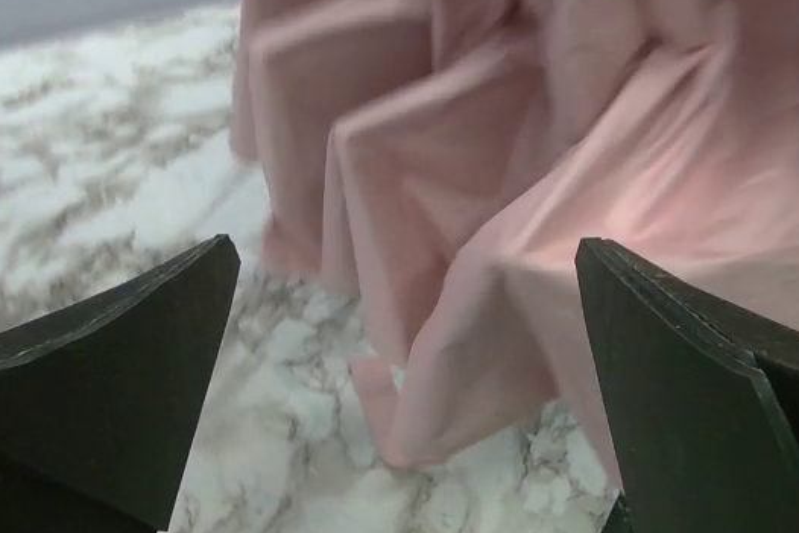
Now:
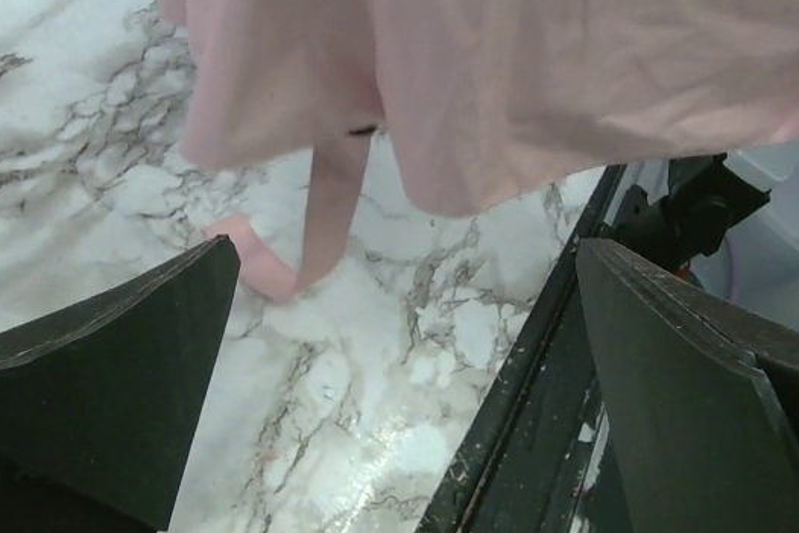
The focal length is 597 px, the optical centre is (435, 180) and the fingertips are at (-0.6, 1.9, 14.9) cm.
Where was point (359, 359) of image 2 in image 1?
[475, 486]
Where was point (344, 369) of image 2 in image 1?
[461, 497]
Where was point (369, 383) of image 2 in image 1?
[486, 510]
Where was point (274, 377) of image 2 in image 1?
[398, 506]
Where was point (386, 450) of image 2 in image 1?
out of view
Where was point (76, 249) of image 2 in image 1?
[238, 395]
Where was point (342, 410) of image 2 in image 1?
out of view
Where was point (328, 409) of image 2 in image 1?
out of view
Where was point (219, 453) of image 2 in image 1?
out of view
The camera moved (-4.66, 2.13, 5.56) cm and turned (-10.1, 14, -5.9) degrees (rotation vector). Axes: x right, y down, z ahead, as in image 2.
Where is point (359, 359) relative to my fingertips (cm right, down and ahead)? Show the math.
In image 1: (475, 486)
Lens distortion: small
Without the rotation = (475, 486) rotated by (10.1, -14, 5.9) degrees = (305, 362)
Shift in x = 305 - 359 = -54 px
Pixels from centre = 305 - 435 = -130 px
Depth = (focal length · move right - pixels from centre · move ahead) / shift = (597 · (-4.66) - (-130) · 5.56) / (-54) = (-2782.02 - (-722.8)) / (-54) = -2059.22 / (-54) = 38.1 cm
Right of the camera = (x - centre x) · depth / focal length = (359 - 435) · 38.1 / 597 = -4.9 cm
Down from the camera = (y - centre y) · depth / focal length = (359 - 180) · 38.1 / 597 = 11.4 cm
From the fingertips = (right, down, depth) - fingertips = (-4.9, 11.4, 38.1) - (-0.6, 1.9, 14.9) = (-4.3, 9.5, 23.2) cm
Between the fingers? no
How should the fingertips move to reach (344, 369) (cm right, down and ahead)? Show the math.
In image 1: (461, 497)
Lens distortion: small
Without the rotation = (461, 497) rotated by (10.1, -14, 5.9) degrees = (291, 372)
Shift in x = 291 - 344 = -53 px
Pixels from centre = 291 - 435 = -144 px
Depth = (focal length · move right - pixels from centre · move ahead) / shift = (597 · (-4.66) - (-144) · 5.56) / (-53) = (-2782.02 - (-800.64)) / (-53) = -1981.38 / (-53) = 37.4 cm
Right of the camera = (x - centre x) · depth / focal length = (344 - 435) · 37.4 / 597 = -5.7 cm
Down from the camera = (y - centre y) · depth / focal length = (369 - 180) · 37.4 / 597 = 11.8 cm
From the fingertips = (right, down, depth) - fingertips = (-5.7, 11.8, 37.4) - (-0.6, 1.9, 14.9) = (-5.1, 9.9, 22.5) cm
Between the fingers? no
